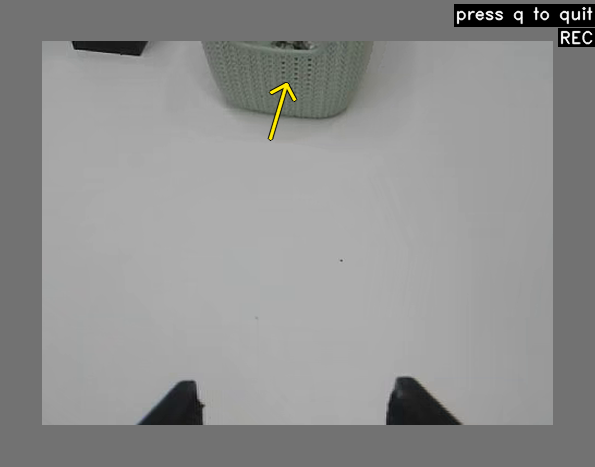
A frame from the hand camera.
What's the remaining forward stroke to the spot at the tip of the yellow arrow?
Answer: 14.7 in.
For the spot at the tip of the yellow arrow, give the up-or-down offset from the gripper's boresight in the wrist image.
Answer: 1.5 in up.
